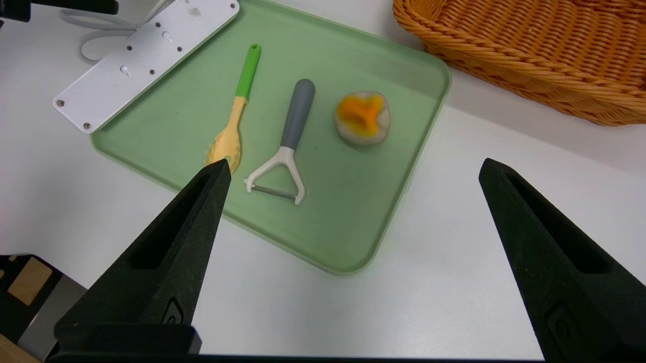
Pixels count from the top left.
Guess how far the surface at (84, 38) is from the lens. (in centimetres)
45.9 centimetres.
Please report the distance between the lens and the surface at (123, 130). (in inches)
It's roughly 16.3 inches from the lens.
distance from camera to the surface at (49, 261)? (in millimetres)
It's about 381 millimetres away.
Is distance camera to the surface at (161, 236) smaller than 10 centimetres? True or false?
true
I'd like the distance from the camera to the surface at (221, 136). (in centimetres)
It's about 37.9 centimetres away.
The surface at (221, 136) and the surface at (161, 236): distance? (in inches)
I'd say 12.3 inches.
